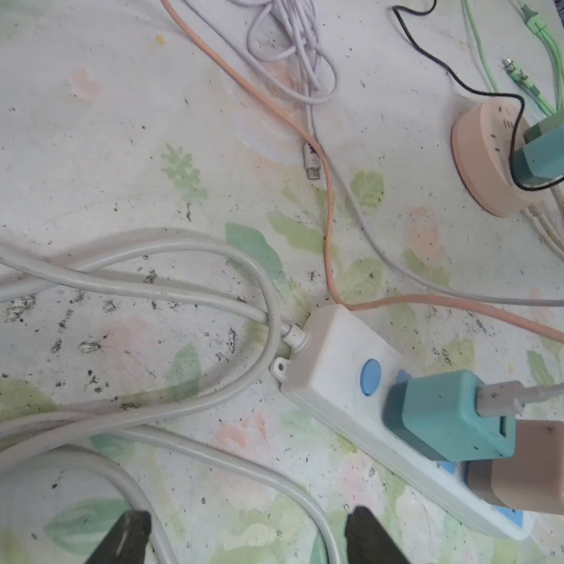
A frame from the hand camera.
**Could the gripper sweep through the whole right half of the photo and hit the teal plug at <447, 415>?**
yes

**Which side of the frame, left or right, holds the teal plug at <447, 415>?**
right

